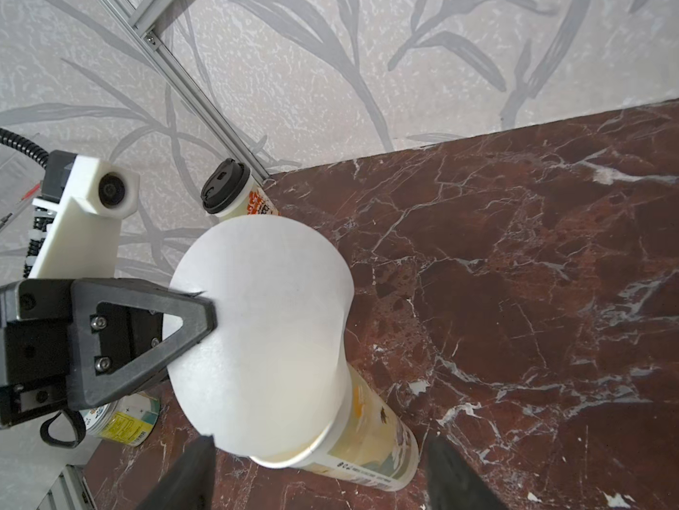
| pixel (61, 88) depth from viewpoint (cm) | 57.6 |
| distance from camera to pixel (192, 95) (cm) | 73.0 |
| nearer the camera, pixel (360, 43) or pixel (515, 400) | pixel (515, 400) |
